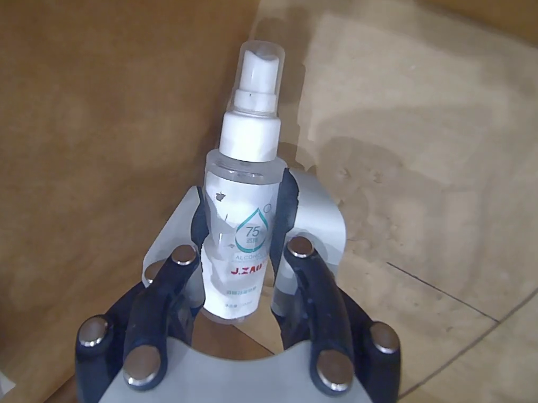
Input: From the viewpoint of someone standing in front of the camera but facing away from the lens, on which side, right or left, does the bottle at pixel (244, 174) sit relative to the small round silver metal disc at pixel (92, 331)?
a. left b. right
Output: b. right
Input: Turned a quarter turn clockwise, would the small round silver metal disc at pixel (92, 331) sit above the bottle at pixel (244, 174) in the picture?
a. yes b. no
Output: a. yes
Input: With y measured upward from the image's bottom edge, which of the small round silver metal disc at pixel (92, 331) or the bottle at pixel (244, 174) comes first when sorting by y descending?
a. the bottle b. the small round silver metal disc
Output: a. the bottle
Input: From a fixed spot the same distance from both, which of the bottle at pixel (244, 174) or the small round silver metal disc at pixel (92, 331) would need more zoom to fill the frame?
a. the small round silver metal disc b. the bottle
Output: a. the small round silver metal disc
